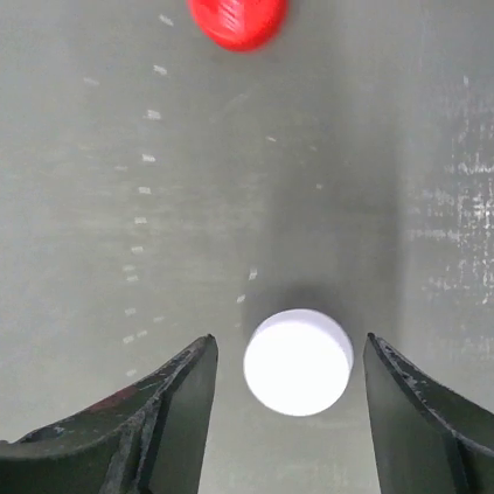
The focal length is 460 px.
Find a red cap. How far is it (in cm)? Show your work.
Location: (241, 23)
Opposite edges: (199, 25), (279, 25)
Apparent size = 279 − 199 = 80 px
Physical size ≈ 2.5 cm
Distance from the camera = focal length × physical size / apparent size = 460 × 2.5 / 80 = 14.4 cm
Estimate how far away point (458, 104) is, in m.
0.15
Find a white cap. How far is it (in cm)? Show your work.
Location: (298, 361)
Opposite edges: (283, 414), (312, 310)
Apparent size = √((312 − 283)² + (414 − 310)²) = 108 px
Physical size ≈ 4.1 cm
Distance from the camera = focal length × physical size / apparent size = 460 × 4.1 / 108 = 17.5 cm
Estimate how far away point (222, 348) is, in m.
0.18
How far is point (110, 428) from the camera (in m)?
0.08
